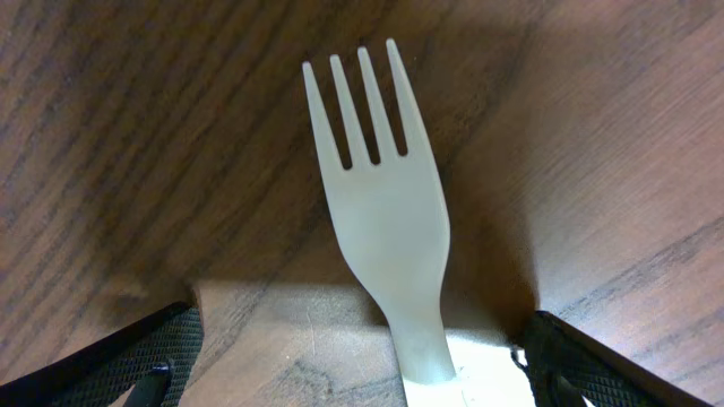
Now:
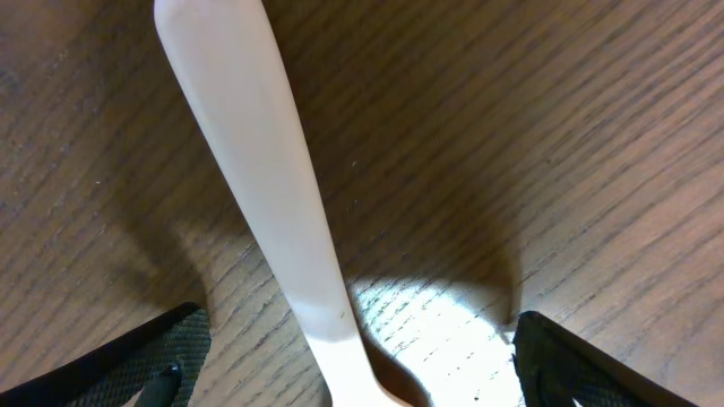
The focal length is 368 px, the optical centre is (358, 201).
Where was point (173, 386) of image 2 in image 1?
on the gripper
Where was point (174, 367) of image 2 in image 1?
on the gripper
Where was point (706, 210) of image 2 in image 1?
out of view
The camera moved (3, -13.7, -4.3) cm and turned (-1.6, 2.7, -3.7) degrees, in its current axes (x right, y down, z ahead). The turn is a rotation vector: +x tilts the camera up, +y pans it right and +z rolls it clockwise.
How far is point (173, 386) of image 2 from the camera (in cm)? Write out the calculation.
Match in image 1: it moves with the camera, so can't triangulate
Depth ≈ 8.2 cm
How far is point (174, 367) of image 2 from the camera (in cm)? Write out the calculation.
Match in image 1: it moves with the camera, so can't triangulate
Depth ≈ 8.2 cm
